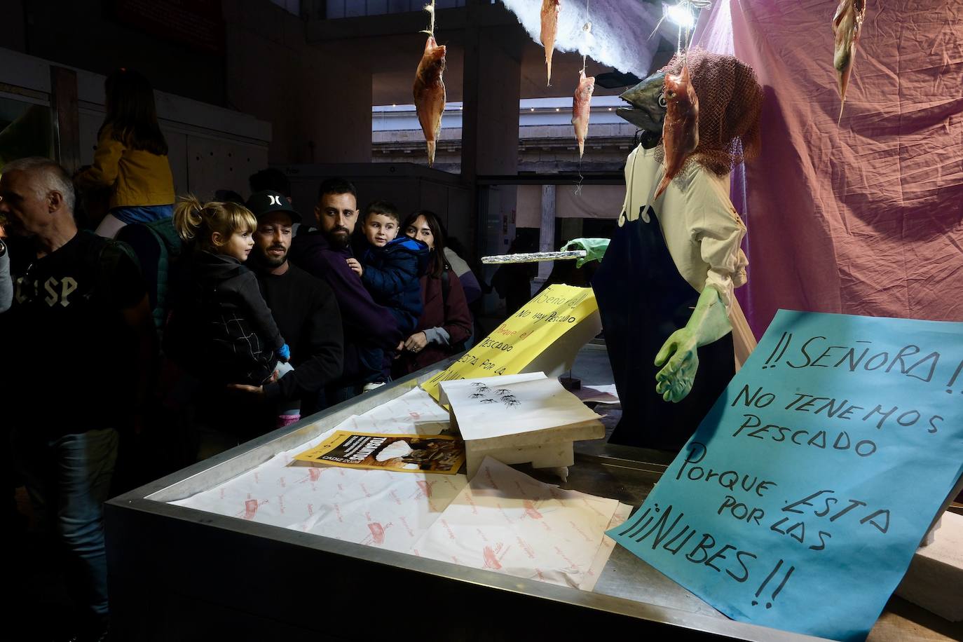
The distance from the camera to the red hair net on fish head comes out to 195 cm.
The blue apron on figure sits 213 cm from the camera.
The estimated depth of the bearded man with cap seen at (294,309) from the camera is 321 cm.
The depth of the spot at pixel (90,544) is 275 cm.
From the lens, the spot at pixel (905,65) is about 182 cm away.
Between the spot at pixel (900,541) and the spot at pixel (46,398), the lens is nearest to the spot at pixel (900,541).
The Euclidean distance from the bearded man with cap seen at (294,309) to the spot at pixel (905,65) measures 244 cm.
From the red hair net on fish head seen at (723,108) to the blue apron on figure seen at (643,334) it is 67 cm.
